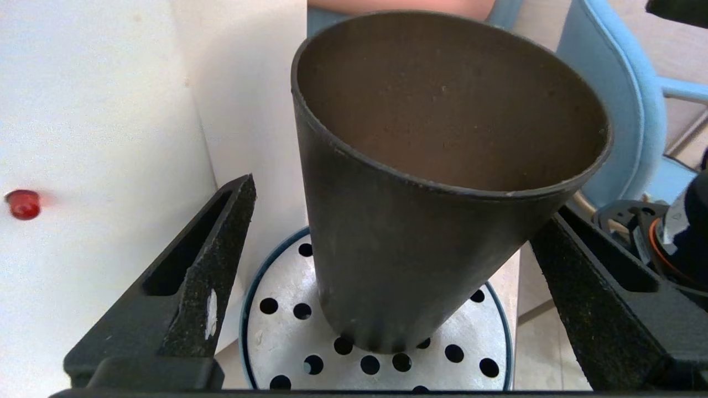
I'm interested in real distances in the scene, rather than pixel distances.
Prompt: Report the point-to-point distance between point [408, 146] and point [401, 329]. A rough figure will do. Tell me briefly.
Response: Straight-line distance, point [408, 146] to point [401, 329]: 7 cm.

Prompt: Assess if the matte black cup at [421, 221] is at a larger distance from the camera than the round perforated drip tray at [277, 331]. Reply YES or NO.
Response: NO

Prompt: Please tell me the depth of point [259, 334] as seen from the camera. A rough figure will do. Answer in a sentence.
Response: In this image, the depth of point [259, 334] is roughly 15 cm.

